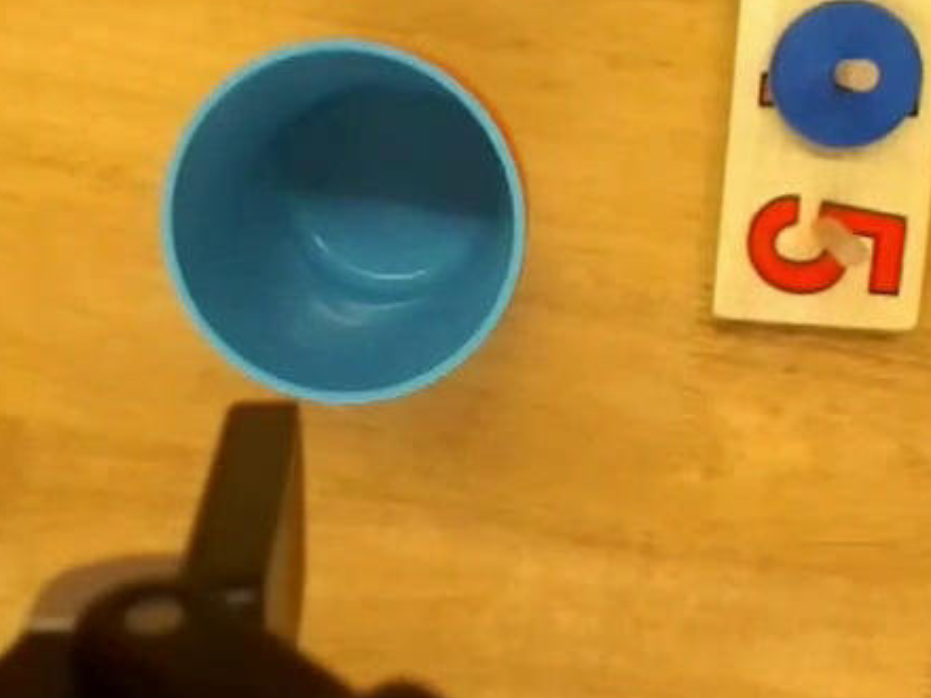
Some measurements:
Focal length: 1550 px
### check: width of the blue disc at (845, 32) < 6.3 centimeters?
yep

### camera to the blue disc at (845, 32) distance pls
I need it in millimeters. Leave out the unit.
391

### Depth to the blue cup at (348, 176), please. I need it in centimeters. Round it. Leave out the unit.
42

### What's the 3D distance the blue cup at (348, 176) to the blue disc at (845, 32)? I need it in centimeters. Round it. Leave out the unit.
14

